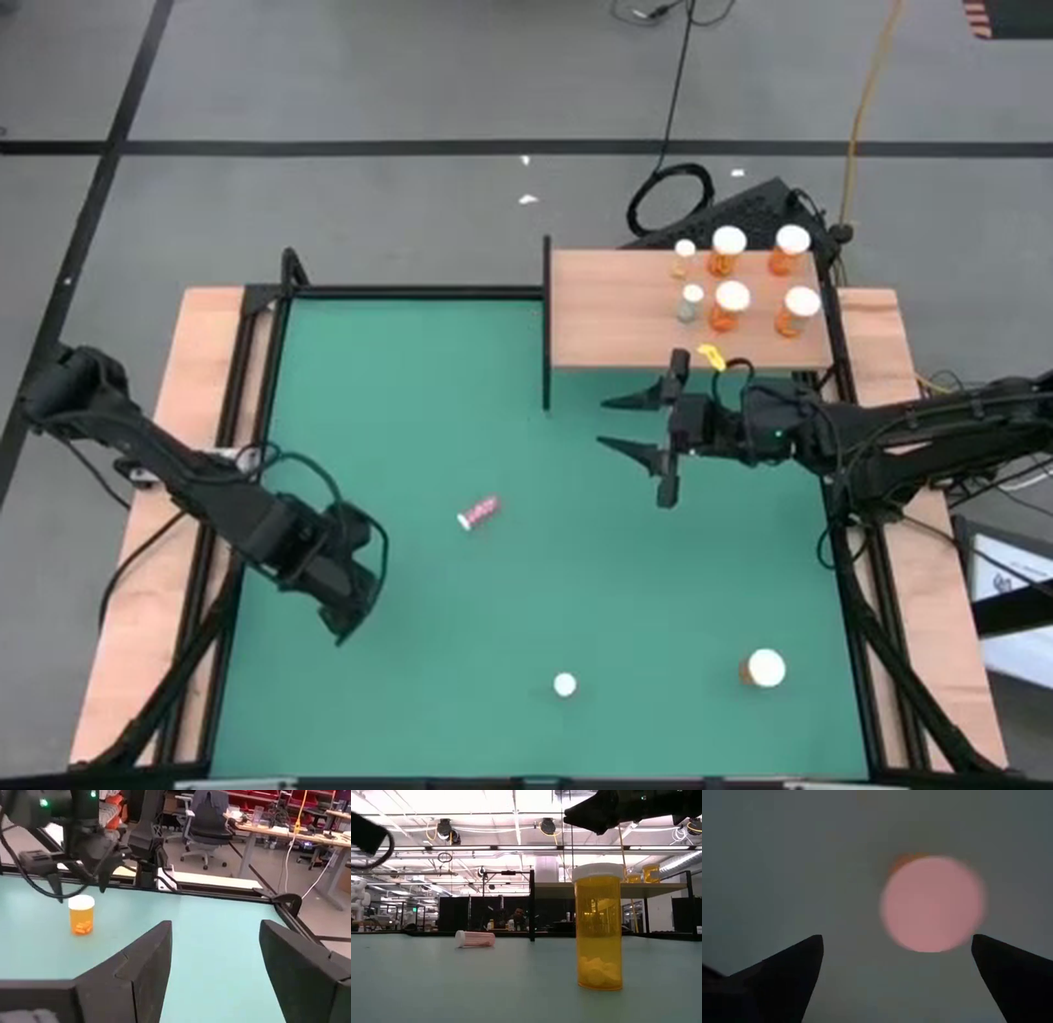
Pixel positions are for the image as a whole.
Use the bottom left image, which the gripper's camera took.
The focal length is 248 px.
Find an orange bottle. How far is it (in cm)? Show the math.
Pixel: (81, 914)
Endpoints: (81, 894), (81, 935)
Size in pixels = 935 - 894 = 41 px
True size ~ 7.6 cm
Depth = focal length * true size / size in pixels = 248 * 7.6 / 41 = 46.0 cm
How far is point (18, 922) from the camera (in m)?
0.462
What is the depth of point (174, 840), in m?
4.099
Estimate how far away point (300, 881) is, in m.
3.478
